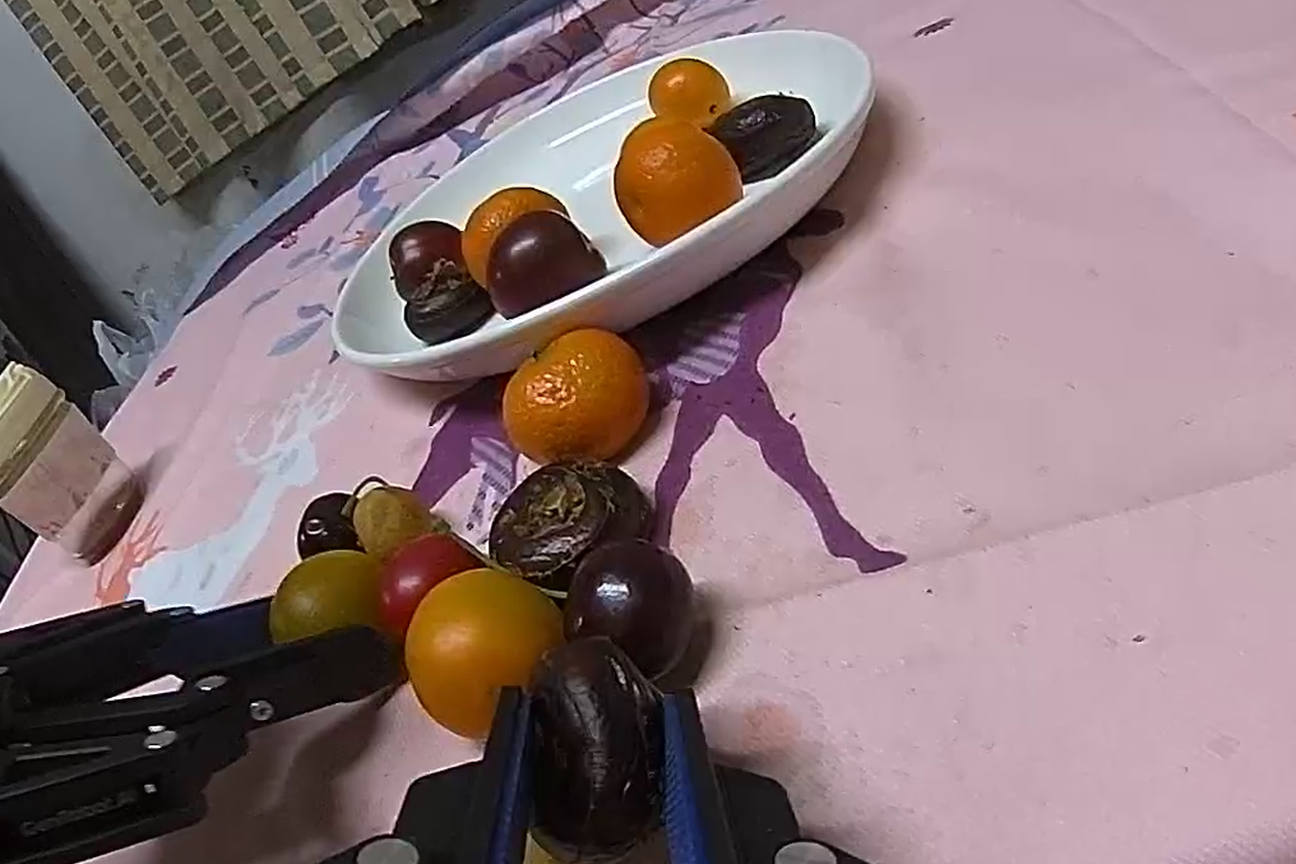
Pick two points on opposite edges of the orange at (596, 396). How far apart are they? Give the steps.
True size ≈ 4.1 cm
Edges: (503, 396), (647, 396)
Size in the image = 647 - 503 = 144 px
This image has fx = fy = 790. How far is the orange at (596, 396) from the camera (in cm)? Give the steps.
Distance = focal length × true size / size in the image = 790 × 4.1 / 144 = 22.5 cm
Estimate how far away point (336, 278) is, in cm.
50.7
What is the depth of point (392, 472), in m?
0.280
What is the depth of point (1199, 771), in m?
0.092
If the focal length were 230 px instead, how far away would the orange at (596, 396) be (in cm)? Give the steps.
Distance = focal length × true size / size in the image = 230 × 4.1 / 144 = 6.5 cm
